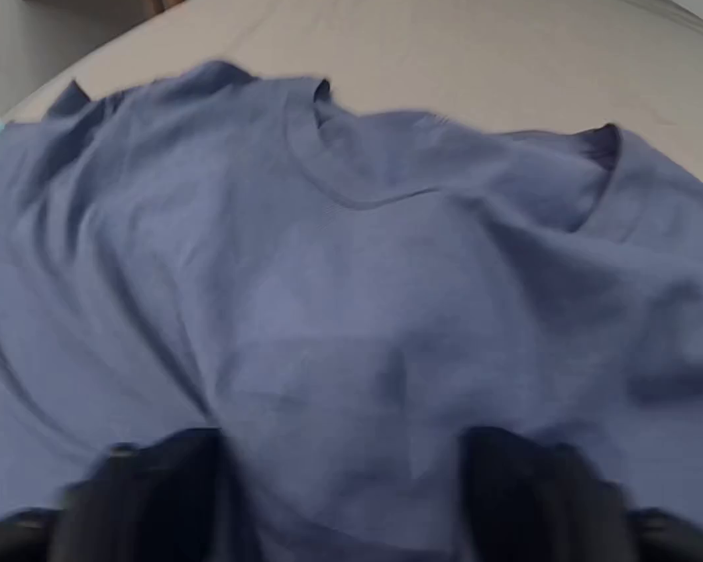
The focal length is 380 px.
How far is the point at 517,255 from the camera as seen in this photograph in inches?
6.16

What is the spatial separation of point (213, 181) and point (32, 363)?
0.477 ft

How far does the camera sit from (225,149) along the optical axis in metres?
0.217

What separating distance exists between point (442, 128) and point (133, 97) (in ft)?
0.816

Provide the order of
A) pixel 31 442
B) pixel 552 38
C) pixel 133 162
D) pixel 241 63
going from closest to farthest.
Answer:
pixel 31 442, pixel 133 162, pixel 241 63, pixel 552 38

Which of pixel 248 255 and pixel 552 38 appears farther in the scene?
pixel 552 38

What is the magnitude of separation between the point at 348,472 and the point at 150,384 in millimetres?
90

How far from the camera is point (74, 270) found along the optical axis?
17.8 cm

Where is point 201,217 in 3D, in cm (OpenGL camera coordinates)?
(-7.8, 3.3, -18.4)

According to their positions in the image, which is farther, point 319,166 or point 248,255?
point 319,166

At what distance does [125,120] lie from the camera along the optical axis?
242 millimetres

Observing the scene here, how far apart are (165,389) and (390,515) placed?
0.326 feet

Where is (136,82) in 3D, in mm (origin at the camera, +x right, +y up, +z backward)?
(-188, 173, -265)

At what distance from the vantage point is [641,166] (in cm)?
17.4

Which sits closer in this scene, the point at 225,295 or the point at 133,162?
the point at 225,295

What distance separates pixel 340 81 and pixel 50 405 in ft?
0.853

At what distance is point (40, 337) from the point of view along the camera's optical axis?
0.516ft

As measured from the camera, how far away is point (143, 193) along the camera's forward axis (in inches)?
8.05

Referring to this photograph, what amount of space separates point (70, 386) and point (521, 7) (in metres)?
0.573

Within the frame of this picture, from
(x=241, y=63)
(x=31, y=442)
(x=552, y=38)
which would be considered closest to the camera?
(x=31, y=442)

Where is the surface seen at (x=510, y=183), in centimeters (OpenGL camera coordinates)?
(8.5, 5.2, -18.5)

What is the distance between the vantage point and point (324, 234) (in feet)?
0.565

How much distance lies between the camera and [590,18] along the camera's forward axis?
36.7 centimetres
